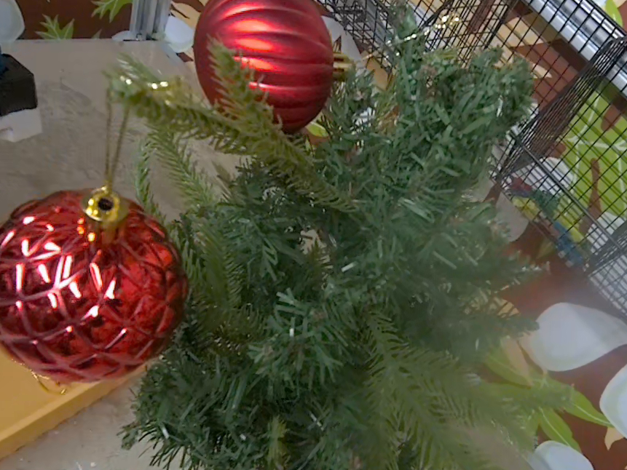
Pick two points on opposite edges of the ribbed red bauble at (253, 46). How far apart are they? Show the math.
True size ~ 5.4 cm
Edge pixels: (197, 25), (333, 76)
Apparent size = sqrt((333 - 197)**2 + (76 - 25)**2) = 145 px
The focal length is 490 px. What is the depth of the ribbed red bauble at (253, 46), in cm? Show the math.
Depth = focal length * true size / apparent size = 490 * 5.4 / 145 = 18.2 cm
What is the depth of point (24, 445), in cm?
39.1
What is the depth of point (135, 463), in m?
0.423
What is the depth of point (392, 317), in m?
0.263
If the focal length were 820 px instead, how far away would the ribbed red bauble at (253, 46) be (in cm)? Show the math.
Depth = focal length * true size / apparent size = 820 * 5.4 / 145 = 30.5 cm
